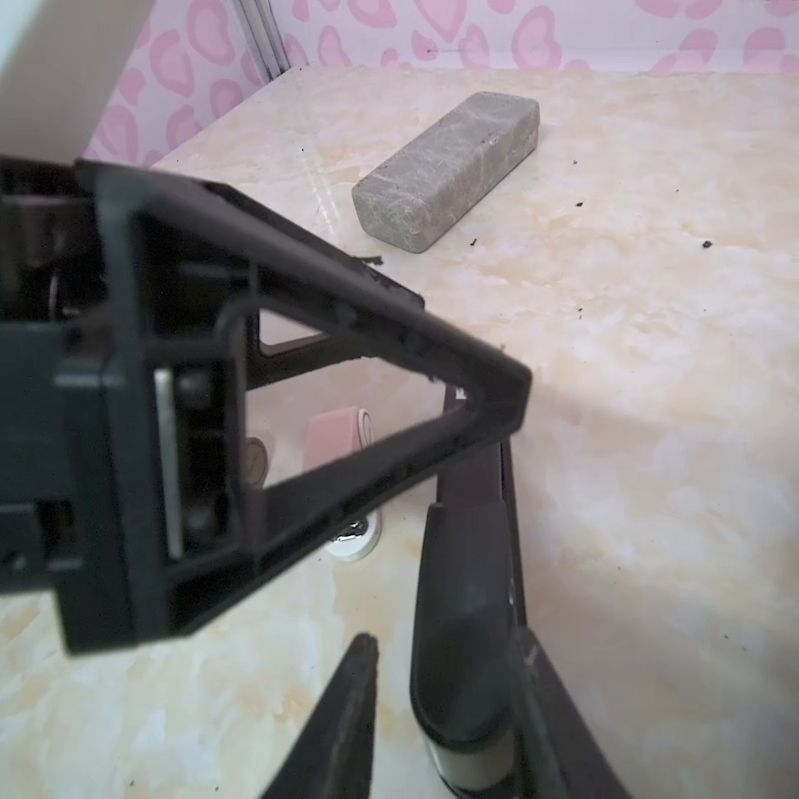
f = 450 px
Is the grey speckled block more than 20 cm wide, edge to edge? No
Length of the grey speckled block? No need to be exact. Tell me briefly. around 16 cm
